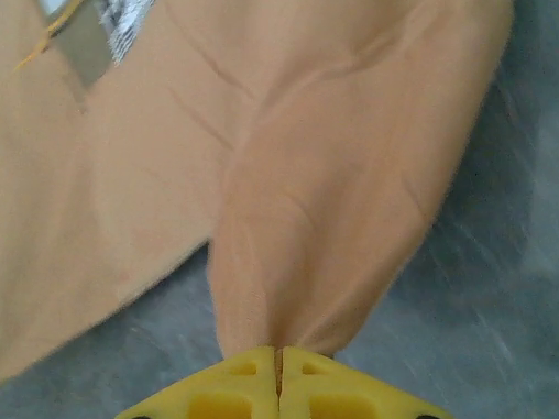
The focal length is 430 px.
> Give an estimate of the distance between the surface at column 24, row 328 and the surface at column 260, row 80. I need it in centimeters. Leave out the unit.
33.3
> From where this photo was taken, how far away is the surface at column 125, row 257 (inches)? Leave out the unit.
12.9
